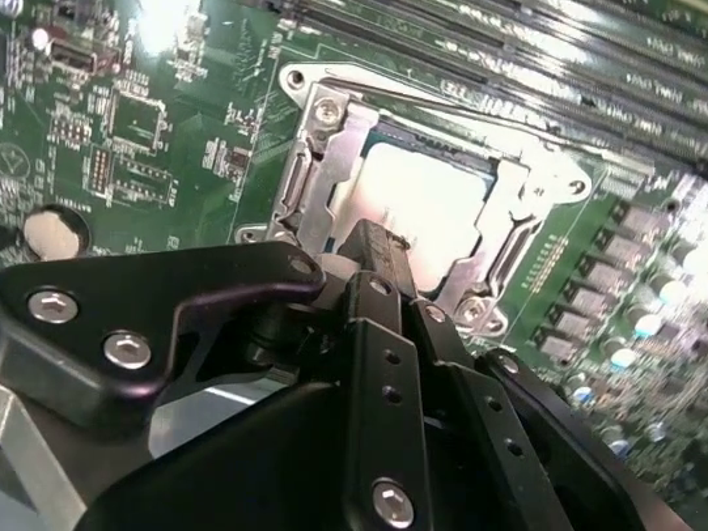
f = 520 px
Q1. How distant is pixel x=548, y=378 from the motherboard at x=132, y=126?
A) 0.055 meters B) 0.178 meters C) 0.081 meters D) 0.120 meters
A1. B

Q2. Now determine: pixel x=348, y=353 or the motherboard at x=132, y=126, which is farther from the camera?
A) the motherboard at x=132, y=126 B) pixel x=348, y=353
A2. A

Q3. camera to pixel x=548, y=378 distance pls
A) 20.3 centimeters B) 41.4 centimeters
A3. A

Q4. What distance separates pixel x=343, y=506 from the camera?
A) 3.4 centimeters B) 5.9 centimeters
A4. B

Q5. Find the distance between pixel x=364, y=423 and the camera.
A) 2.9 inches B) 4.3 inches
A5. A

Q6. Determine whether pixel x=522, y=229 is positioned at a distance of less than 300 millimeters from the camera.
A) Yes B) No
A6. A

